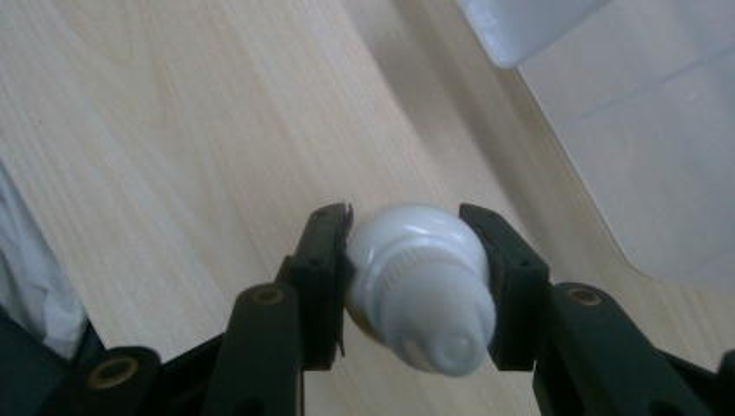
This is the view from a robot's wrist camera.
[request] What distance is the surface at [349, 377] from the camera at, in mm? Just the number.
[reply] 162
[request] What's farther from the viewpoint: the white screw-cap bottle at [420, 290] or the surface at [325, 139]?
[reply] surface at [325, 139]
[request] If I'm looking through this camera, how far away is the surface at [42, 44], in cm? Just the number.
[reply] 15.9
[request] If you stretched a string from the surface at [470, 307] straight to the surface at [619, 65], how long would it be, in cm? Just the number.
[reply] 17.3
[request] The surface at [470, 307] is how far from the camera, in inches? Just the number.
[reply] 2.6
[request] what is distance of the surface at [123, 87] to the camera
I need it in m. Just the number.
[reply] 0.160
